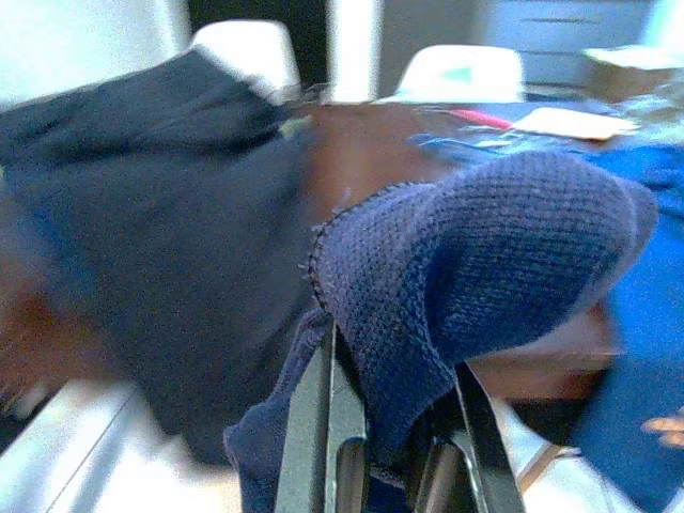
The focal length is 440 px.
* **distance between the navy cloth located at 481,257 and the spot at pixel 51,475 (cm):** 127
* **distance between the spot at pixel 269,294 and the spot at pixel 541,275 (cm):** 24
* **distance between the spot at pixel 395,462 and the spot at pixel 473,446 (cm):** 2
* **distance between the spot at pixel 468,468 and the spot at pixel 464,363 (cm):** 2
